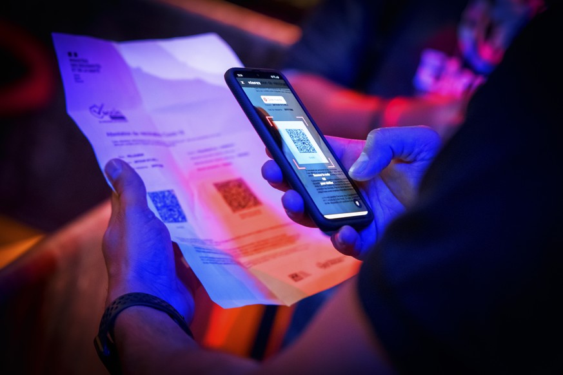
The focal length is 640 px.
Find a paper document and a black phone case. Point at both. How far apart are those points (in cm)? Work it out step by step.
Paper document: pixel (197, 165), depth ≈ 52.6 cm
Black phone case: pixel (282, 160), depth ≈ 49.0 cm
Offset in the image plane ≈ 7.0 cm
Depth offset = 52.6 - 49.0 = 3.6 cm
Straight-line distance = √(offset in the image plane² + depth offset²) = √(7.0² + 3.6²) = 7.9 cm
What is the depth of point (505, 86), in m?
0.332
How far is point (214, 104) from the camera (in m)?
0.551
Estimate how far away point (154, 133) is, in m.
0.519
